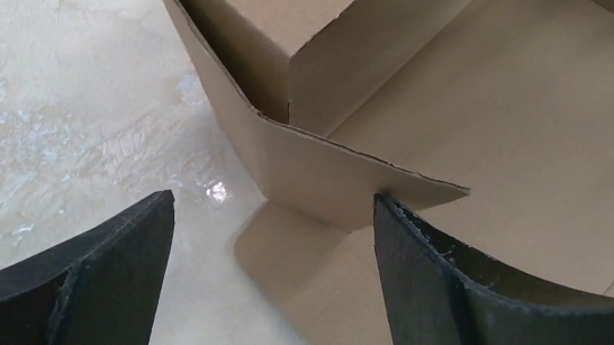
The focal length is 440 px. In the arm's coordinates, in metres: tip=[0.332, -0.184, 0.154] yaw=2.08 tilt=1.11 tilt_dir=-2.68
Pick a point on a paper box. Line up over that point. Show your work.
Paper box: at (393, 32)
Spot straight below the gripper: (258, 225)
Offset right in the image ≈ 0.094 m
Offset up in the image ≈ 0.137 m
Image right, in the arm's axes = (cos(yaw), sin(yaw)) = (cos(2.08), sin(2.08)) = (-0.487, 0.873)
Image up, in the arm's axes = (-sin(yaw), cos(yaw)) = (-0.873, -0.487)
Move = offset right × image right + offset up × image up = 0.094 × (-0.487, 0.873) + 0.137 × (-0.873, -0.487) = (-0.165, 0.015) m
New position = tip + move = (0.332, -0.184) + (-0.165, 0.015) = (0.167, -0.169) m
Distance to move = √((-0.165)² + 0.015²) = 0.166 m
Already lined up (within 0.02 m)? 0.166 ≥ 0.02, so no
